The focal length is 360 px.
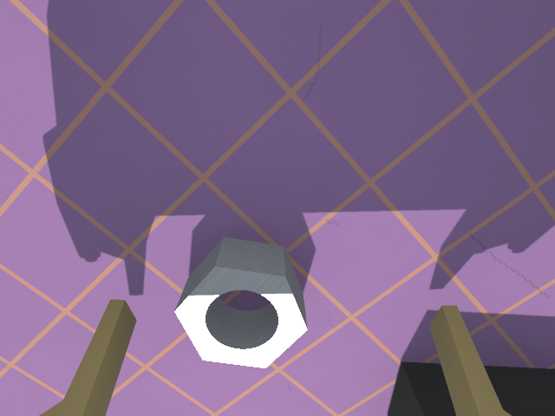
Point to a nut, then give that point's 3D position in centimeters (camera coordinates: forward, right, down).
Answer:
(238, 327), at (13.2, -1.5, 4.4)

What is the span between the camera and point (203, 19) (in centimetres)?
10.2

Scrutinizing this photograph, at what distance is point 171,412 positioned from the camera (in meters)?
0.162

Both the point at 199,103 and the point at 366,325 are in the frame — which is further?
the point at 366,325

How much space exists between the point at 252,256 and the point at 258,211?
0.052ft

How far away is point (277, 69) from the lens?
108 mm

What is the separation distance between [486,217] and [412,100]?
2.03 inches

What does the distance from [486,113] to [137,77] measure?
0.359ft

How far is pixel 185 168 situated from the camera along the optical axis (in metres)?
0.119

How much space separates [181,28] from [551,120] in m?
0.119

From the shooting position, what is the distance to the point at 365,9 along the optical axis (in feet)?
0.334

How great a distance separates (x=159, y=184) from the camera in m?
0.121

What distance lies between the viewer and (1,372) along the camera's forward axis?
153mm

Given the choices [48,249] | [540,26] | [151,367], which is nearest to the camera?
[540,26]

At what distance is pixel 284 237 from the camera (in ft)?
0.424

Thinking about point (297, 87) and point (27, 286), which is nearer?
point (297, 87)

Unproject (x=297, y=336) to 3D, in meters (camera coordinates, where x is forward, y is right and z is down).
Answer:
(0.120, 0.007, 0.044)

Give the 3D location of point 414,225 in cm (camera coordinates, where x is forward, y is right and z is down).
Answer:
(12.8, 4.9, 0.6)
